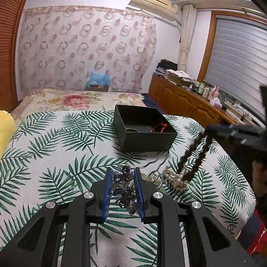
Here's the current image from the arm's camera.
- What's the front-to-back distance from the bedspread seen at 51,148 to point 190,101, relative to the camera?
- 129.0 cm.
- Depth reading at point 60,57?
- 145.9 cm.
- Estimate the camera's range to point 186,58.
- 184.9 cm.
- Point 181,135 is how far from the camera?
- 40.3 cm.
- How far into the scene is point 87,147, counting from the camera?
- 26.3 cm.
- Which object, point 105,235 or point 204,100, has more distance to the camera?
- Point 204,100.
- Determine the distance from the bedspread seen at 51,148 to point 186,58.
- 242.4 cm.
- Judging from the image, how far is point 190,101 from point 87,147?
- 159.2 cm.
